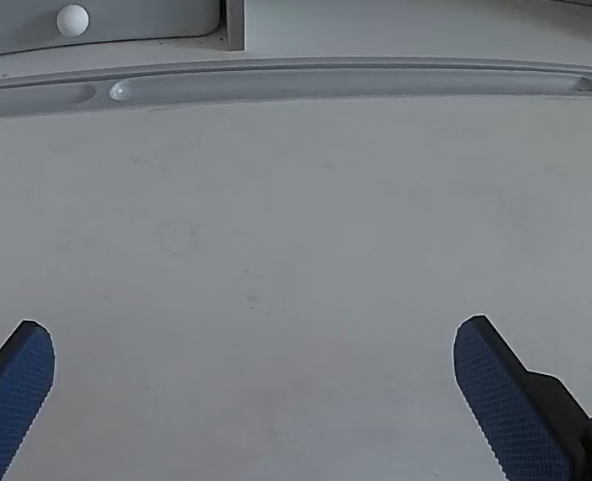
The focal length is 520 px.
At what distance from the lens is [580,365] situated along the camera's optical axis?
0.229 metres

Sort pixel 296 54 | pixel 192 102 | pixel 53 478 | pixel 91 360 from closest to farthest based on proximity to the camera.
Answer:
1. pixel 53 478
2. pixel 91 360
3. pixel 192 102
4. pixel 296 54

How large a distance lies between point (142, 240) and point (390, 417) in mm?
151

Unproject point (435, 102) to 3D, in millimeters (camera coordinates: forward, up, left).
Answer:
(359, 99, -104)

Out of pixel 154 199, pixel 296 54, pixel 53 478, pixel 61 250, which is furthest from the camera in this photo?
pixel 296 54

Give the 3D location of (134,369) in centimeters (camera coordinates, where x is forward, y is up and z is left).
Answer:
(21.5, -5.8, 7.0)

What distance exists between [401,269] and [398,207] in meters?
0.043

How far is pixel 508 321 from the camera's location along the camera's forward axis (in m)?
0.245

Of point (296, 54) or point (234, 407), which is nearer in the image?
point (234, 407)

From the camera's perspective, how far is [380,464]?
0.646ft

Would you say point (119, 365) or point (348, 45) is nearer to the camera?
point (119, 365)

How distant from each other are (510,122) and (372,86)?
10.8 cm

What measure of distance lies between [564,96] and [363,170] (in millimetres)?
223

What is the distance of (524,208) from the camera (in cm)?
29.8

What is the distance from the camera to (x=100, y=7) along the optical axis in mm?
346

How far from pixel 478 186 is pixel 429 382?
0.139 m

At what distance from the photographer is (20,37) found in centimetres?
35.1

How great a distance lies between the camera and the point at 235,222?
27.3cm

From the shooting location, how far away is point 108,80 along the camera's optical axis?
35.0 centimetres

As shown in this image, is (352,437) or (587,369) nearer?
(352,437)

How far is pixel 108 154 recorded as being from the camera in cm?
29.9

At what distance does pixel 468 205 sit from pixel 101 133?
0.771ft

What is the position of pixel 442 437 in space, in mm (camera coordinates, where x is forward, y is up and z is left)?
(205, -86, -64)
